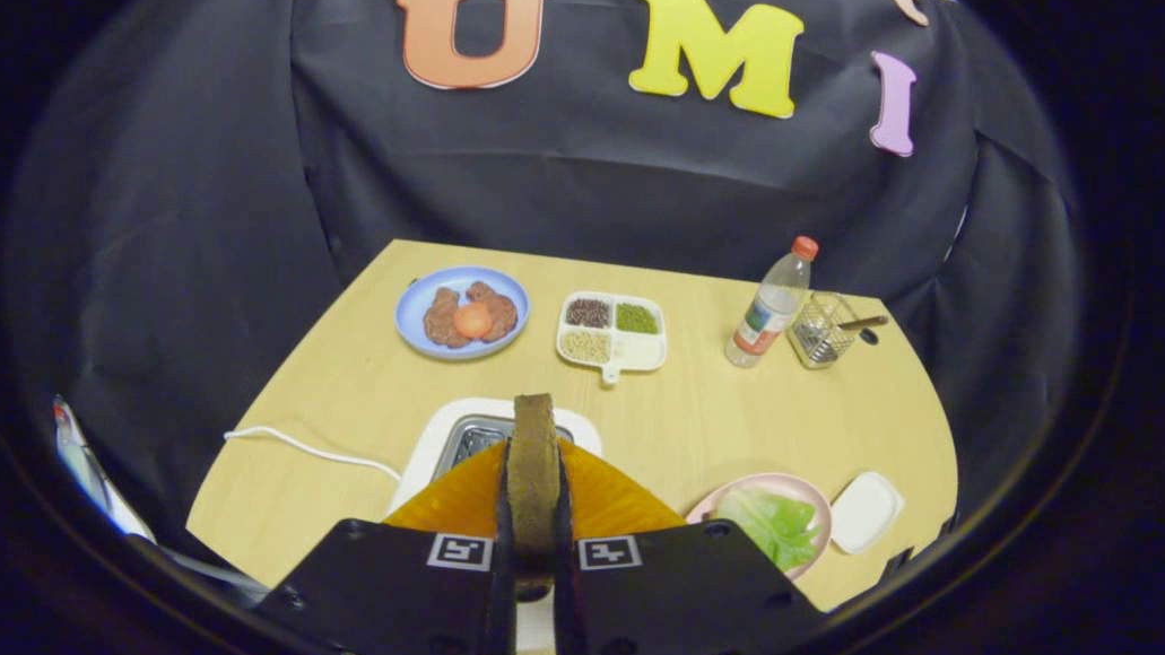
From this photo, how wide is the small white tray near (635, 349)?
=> approximately 161 mm
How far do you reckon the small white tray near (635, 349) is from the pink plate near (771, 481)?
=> approximately 281 mm
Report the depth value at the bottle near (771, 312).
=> approximately 417 mm
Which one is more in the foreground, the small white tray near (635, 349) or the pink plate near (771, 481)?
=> the pink plate
